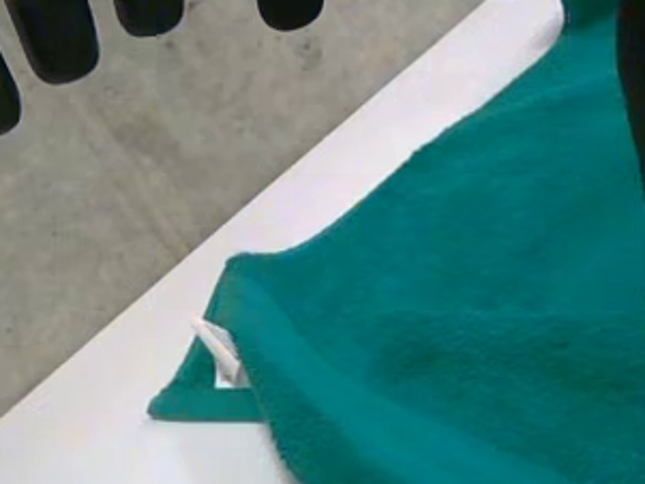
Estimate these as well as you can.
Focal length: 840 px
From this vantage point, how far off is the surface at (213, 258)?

69.2 cm

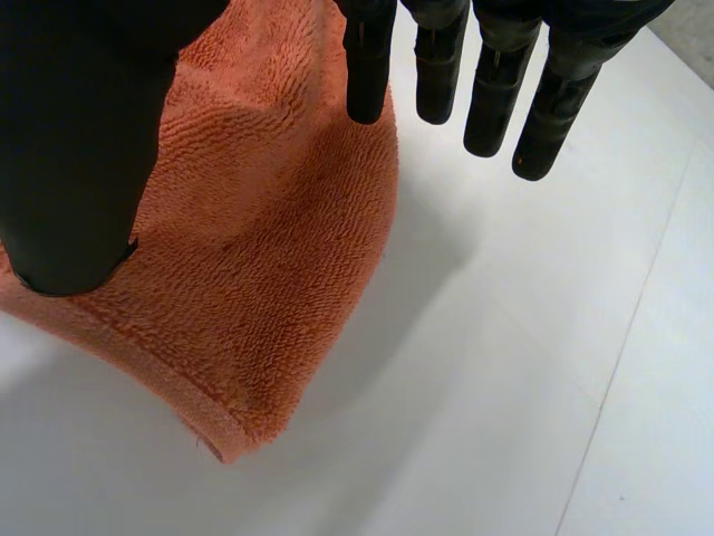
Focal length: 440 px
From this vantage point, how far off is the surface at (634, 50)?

47.1 cm

